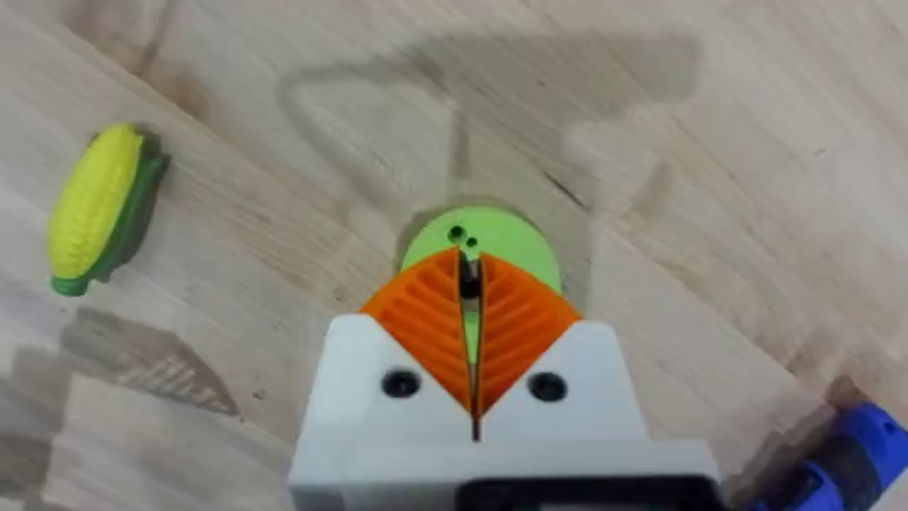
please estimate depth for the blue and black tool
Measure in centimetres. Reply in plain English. Looks like 30.4 centimeters.
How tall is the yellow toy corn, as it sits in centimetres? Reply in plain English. It stands 3.1 centimeters high.
